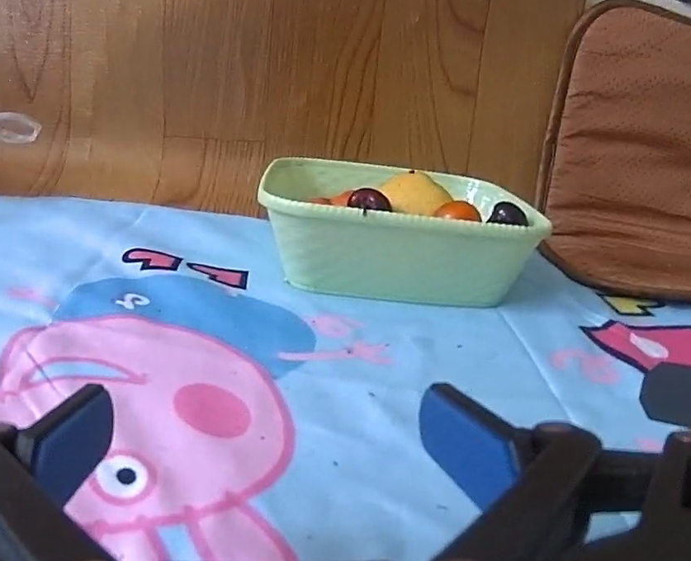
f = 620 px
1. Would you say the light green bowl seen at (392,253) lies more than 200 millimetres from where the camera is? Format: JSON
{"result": true}
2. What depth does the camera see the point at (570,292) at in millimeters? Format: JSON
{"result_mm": 392}
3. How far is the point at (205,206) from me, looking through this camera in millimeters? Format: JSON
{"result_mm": 491}
